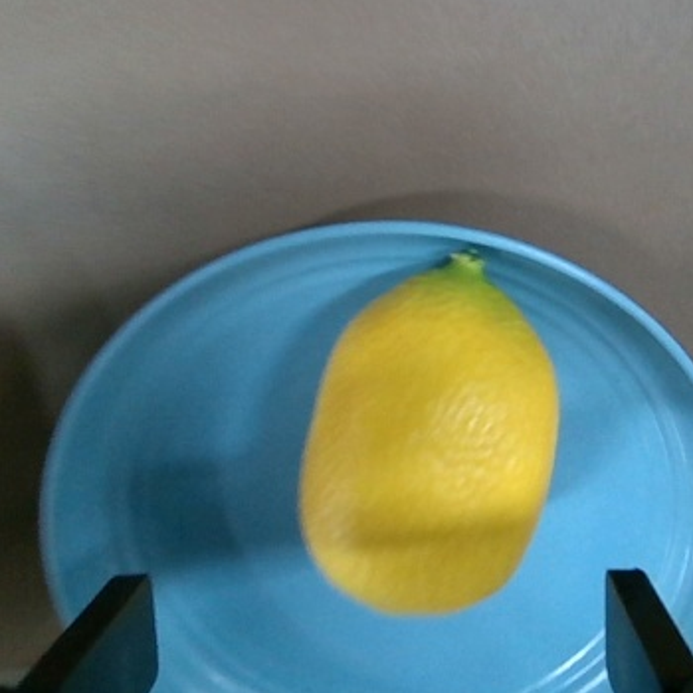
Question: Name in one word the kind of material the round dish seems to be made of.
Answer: ceramic

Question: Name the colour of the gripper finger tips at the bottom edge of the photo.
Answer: black

Question: Which gripper-frame move puts the fingers right at the lemon at (x=430, y=434)? [mm] Digits only. Use signs: + is right and up and forward.
Answer: 10, 31, 5

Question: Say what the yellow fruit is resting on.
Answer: a blue plate

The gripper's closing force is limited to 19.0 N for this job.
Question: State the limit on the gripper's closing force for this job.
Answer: The gripper's closing force is limited to 19.0 N.

